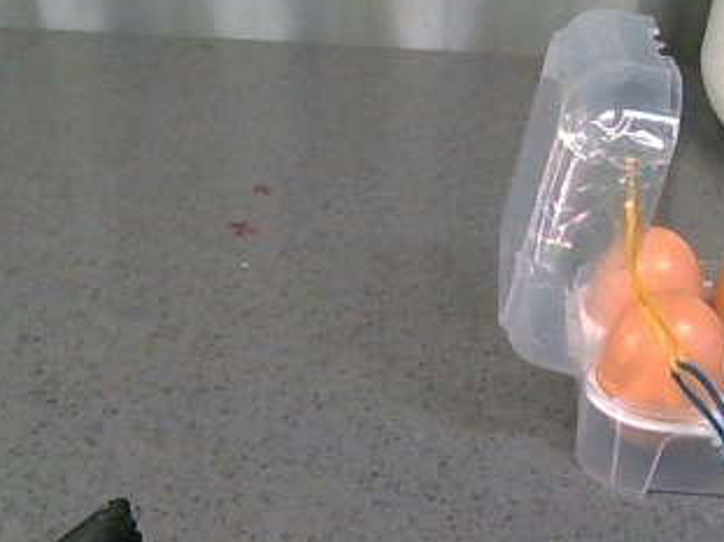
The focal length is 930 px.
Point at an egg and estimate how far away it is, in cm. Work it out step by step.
Location: (636, 359)
Endpoints: (650, 409), (688, 294)
Span in the image = sqrt((688 - 650)**2 + (409 - 294)**2) = 121 px
Actual span ~ 4.0 cm
Distance from the camera = focal length * actual span / span in the image = 930 * 4.0 / 121 = 30.7 cm
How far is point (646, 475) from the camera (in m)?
0.304
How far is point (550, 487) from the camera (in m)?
0.309
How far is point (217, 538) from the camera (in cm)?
28.2
